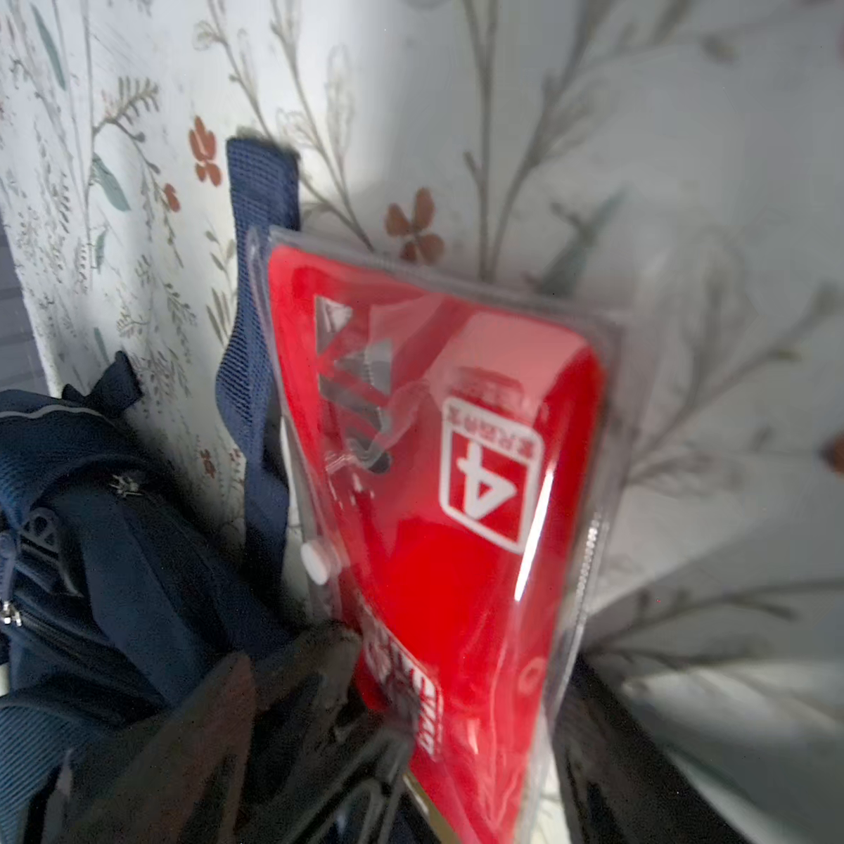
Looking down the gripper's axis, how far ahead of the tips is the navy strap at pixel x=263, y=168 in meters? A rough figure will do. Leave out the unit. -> 0.06
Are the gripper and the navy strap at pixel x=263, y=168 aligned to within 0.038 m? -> no
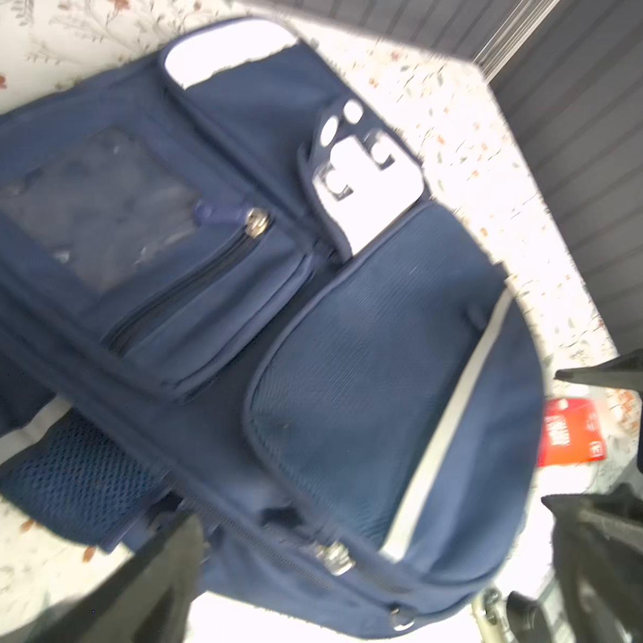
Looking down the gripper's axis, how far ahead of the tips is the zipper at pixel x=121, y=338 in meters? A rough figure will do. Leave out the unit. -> 0.08
